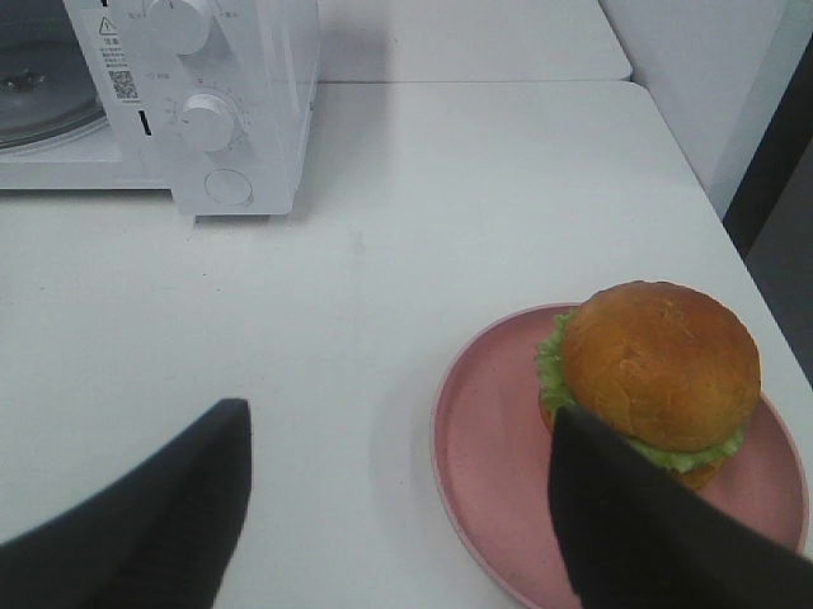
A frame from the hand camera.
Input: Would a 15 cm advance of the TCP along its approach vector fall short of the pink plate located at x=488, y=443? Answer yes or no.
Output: yes
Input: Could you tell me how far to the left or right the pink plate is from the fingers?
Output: 5.0 cm right
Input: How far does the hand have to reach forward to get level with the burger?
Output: 16.5 cm
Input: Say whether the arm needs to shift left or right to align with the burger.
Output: right
